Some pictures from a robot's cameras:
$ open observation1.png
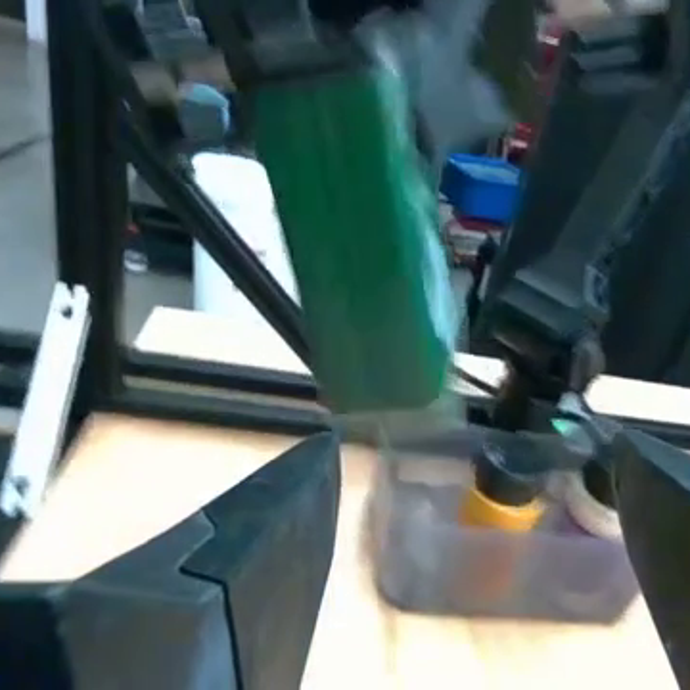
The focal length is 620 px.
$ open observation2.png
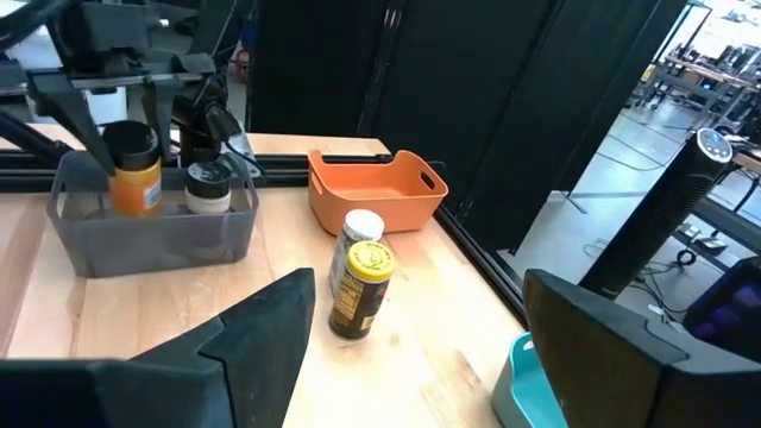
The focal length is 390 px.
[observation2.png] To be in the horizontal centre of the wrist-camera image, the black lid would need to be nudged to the right.
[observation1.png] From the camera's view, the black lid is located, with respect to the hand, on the right.
